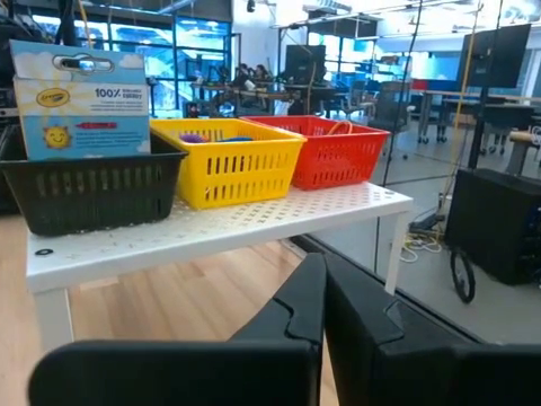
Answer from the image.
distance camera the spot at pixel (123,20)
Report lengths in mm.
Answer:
4150
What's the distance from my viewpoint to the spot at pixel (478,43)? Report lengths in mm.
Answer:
2655
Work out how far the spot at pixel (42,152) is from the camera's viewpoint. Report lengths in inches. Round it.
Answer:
9
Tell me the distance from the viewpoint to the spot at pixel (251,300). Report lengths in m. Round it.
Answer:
0.43
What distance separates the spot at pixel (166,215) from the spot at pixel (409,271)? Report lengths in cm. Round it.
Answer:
220
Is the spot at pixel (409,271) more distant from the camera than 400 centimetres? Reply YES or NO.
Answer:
NO
